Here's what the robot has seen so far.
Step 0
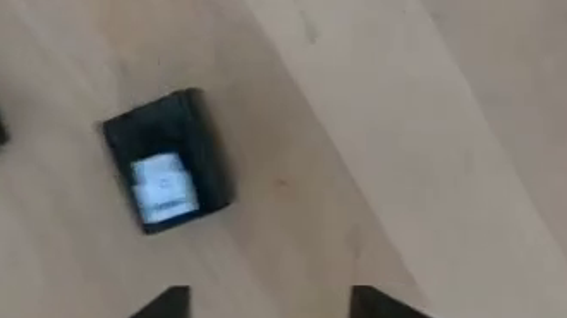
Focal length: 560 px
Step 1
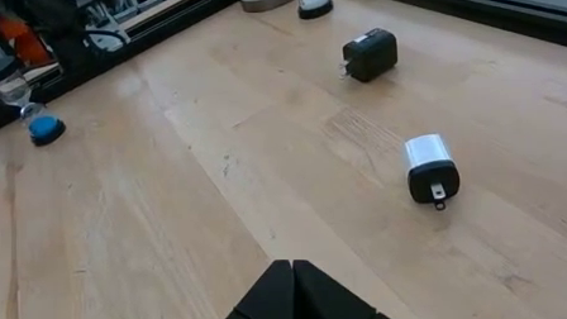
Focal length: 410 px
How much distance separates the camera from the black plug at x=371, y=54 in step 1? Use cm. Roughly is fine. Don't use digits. thirty-seven centimetres
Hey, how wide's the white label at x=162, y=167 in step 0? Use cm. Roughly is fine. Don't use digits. two centimetres
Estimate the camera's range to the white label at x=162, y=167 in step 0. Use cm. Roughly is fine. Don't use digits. seventeen centimetres
